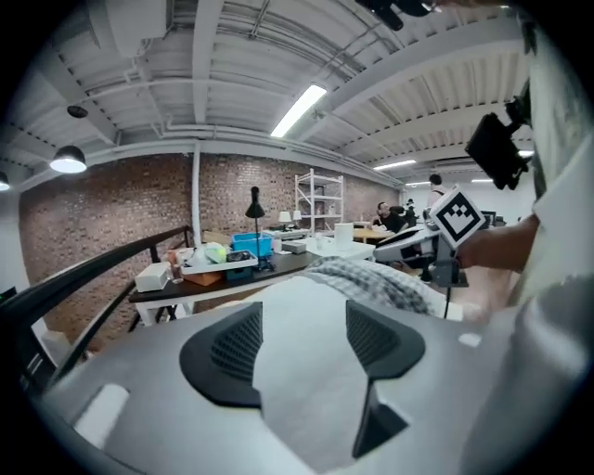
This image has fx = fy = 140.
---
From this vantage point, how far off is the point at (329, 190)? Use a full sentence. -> The depth at the point at (329, 190) is 3.86 m.
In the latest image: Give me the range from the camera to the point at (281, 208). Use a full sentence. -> The estimated depth of the point at (281, 208) from the camera is 3.16 m.
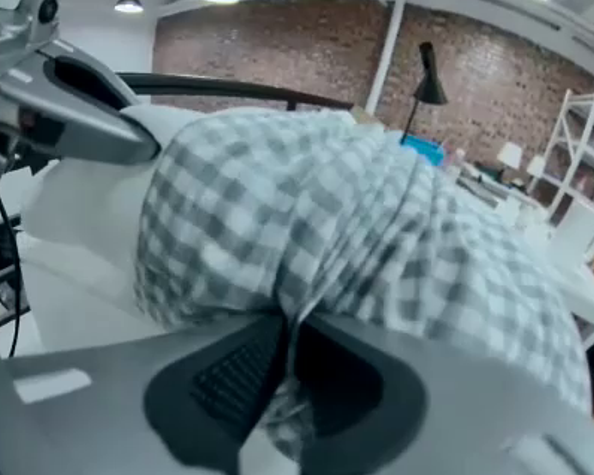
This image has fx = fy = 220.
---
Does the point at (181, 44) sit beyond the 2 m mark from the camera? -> Yes.
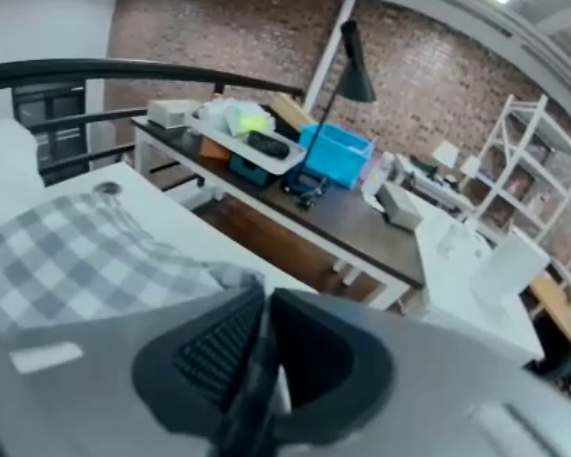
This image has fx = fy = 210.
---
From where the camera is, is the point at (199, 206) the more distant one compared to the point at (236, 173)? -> Yes.
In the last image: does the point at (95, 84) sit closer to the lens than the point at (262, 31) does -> No.
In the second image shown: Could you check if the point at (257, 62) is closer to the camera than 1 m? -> No.
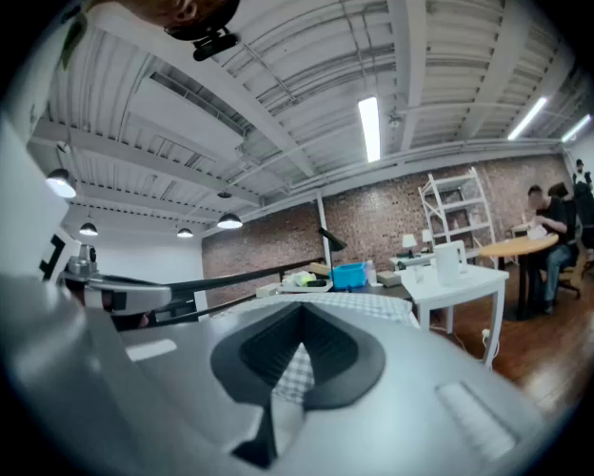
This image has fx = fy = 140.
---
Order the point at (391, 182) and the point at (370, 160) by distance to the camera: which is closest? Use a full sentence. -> Between the point at (391, 182) and the point at (370, 160), the one closer to the camera is the point at (370, 160).
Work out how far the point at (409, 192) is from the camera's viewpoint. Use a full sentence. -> The point at (409, 192) is at a depth of 2.39 m.
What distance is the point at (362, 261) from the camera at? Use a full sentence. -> The distance from the camera to the point at (362, 261) is 2.81 m.
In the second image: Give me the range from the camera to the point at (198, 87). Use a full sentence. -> Measured from the camera, the point at (198, 87) is 0.74 m away.
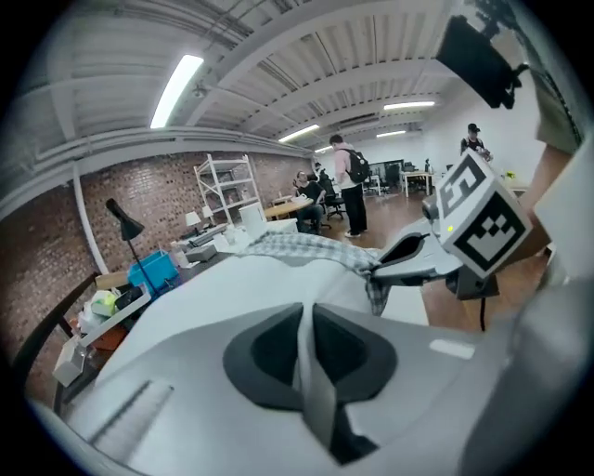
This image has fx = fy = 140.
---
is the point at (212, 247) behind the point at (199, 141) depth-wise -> No.
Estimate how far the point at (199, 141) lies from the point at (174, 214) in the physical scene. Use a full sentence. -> The straight-line distance between the point at (174, 214) and the point at (199, 141) is 1.66 m.
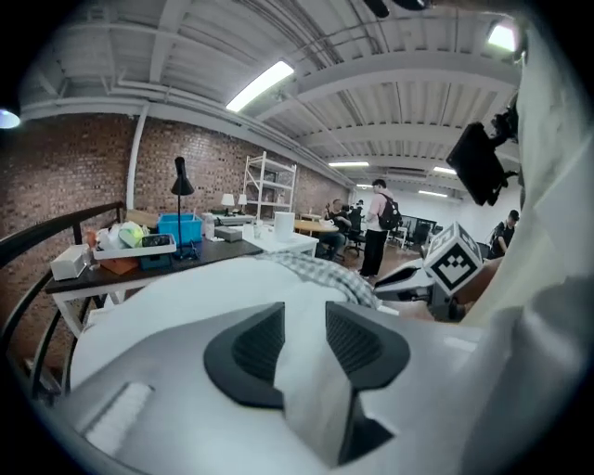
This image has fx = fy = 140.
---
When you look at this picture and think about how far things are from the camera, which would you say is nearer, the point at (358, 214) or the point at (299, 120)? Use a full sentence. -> Checking the point at (358, 214) against the point at (299, 120), the one with less depth is the point at (299, 120).
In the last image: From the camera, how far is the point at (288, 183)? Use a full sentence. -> The camera is separated from the point at (288, 183) by 3.96 m.
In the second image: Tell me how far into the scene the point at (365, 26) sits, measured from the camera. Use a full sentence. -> Measured from the camera, the point at (365, 26) is 2.03 m away.
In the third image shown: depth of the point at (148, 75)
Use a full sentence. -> The camera sees the point at (148, 75) at a depth of 0.65 m.
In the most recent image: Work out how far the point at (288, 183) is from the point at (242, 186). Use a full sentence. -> The segment joining the point at (288, 183) and the point at (242, 186) has a length of 1.50 m.
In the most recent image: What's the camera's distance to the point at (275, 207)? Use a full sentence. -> The z-distance from the camera to the point at (275, 207) is 3.75 m.
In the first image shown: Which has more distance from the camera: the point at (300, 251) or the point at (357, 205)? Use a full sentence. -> Between the point at (357, 205) and the point at (300, 251), the object deeper in the scene is the point at (357, 205).
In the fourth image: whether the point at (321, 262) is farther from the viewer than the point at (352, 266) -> Yes.
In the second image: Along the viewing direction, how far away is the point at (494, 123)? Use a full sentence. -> The range from the camera to the point at (494, 123) is 1.85 m.
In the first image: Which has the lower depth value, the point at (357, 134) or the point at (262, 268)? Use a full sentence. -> Depth-wise, of the point at (357, 134) and the point at (262, 268), the nearer is the point at (262, 268).
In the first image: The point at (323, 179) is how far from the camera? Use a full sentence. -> The camera sees the point at (323, 179) at a depth of 3.04 m.
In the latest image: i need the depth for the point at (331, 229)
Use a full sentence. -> Relative to the camera, the point at (331, 229) sits at a depth of 2.15 m.
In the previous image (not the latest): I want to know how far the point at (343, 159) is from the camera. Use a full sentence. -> The camera sees the point at (343, 159) at a depth of 1.76 m.
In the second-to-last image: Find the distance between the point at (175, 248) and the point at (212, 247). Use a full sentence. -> From the point at (175, 248) to the point at (212, 247) it is 0.26 m.
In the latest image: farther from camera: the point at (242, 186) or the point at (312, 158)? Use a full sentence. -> Measured from the camera, the farther of the point at (242, 186) and the point at (312, 158) is the point at (312, 158).
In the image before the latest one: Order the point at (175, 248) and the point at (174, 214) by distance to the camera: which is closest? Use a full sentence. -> Between the point at (175, 248) and the point at (174, 214), the lens is nearest to the point at (175, 248).
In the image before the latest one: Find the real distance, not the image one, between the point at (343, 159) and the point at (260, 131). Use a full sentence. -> Measured in 3D, the distance from the point at (343, 159) to the point at (260, 131) is 3.39 m.
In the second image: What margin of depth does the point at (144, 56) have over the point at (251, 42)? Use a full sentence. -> With the point at (251, 42) set to zero depth, the point at (144, 56) sits at 1.10 m.
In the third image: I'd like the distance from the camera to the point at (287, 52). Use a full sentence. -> From where the picture was taken, the point at (287, 52) is about 2.13 m away.
